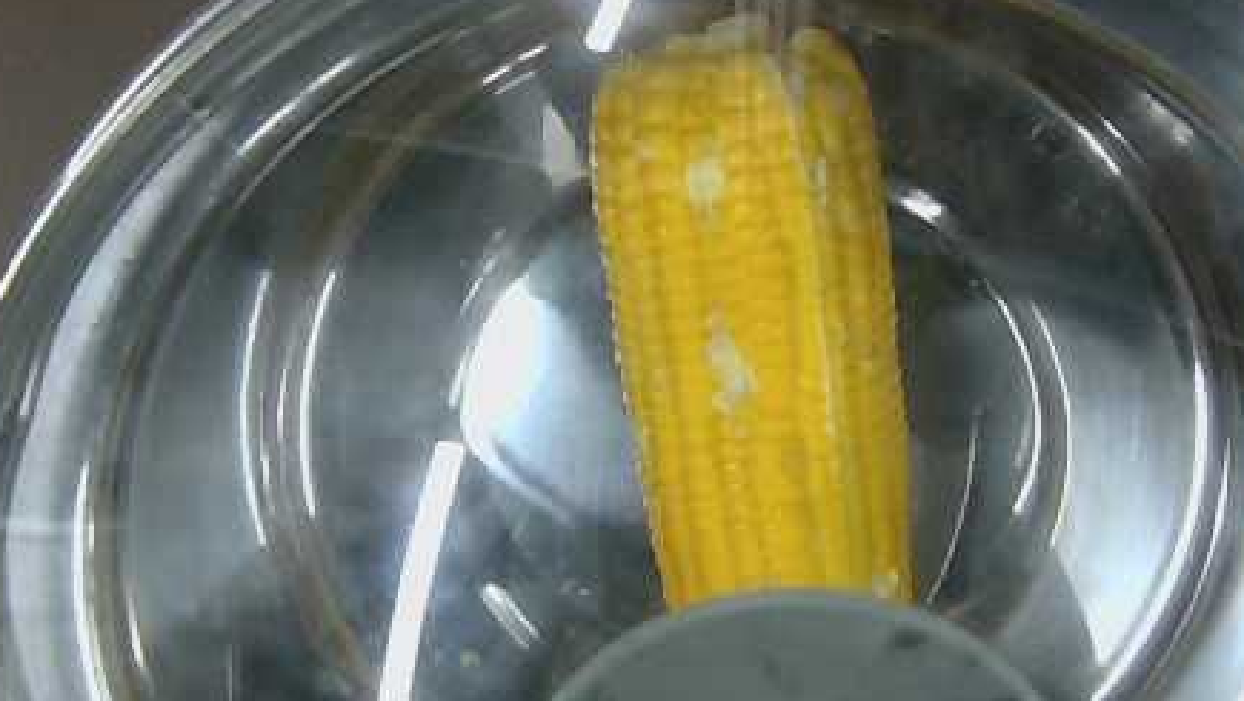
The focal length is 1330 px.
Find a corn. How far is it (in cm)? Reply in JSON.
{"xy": [747, 333], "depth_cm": 22.5}
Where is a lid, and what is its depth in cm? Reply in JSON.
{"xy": [1119, 333], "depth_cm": 26.0}
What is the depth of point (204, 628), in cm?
24.0
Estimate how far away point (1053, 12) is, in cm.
18.6
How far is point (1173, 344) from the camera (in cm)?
25.2
